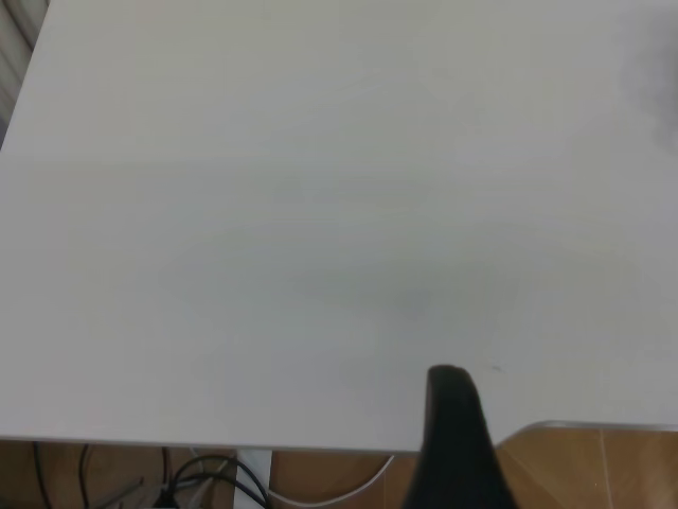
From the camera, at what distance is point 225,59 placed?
0.62 metres

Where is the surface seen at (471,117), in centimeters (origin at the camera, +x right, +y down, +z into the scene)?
(11.3, -13.0, 58.3)

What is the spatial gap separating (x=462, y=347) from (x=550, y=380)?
0.07m

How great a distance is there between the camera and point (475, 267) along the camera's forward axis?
0.52 metres

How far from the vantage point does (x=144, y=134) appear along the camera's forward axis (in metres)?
0.59

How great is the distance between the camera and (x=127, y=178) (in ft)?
1.86

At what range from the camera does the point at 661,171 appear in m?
0.55

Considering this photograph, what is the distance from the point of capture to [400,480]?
0.09 m

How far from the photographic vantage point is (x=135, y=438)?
1.554 ft

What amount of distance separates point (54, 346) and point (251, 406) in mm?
162

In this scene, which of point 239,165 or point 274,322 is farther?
point 239,165

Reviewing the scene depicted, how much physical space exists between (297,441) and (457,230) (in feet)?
0.69

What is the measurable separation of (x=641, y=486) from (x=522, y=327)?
93.5 centimetres

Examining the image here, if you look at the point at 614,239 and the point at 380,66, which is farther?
the point at 380,66

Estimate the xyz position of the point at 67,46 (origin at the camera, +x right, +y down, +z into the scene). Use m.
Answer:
(-0.271, -0.210, 0.636)

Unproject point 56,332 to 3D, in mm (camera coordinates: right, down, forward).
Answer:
(-225, 55, 508)

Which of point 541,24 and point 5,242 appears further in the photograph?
point 541,24

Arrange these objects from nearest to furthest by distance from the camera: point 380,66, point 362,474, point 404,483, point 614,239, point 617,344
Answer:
1. point 404,483
2. point 617,344
3. point 614,239
4. point 380,66
5. point 362,474

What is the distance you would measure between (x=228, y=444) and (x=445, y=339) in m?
0.18

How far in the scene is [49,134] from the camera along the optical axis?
1.938 feet

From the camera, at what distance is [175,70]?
61.9 centimetres

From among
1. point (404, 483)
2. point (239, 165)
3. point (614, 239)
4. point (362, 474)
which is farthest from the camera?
point (362, 474)

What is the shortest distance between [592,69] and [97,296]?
1.566 ft
